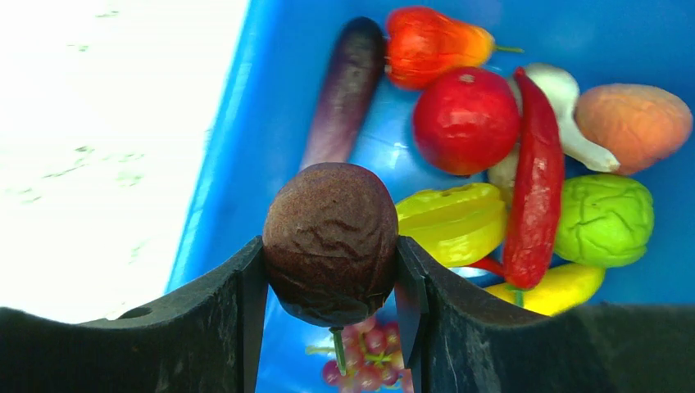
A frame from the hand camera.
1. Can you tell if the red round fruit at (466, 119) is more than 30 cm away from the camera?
Nope
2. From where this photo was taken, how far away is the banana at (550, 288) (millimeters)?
Roughly 262 mm
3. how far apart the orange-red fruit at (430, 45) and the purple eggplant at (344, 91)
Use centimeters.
Roughly 6.7 cm
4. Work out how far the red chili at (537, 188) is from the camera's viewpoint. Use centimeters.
Roughly 23.0 cm
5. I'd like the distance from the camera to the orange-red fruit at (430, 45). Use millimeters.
Roughly 240 mm
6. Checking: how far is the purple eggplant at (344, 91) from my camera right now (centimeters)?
Roughly 25.8 cm
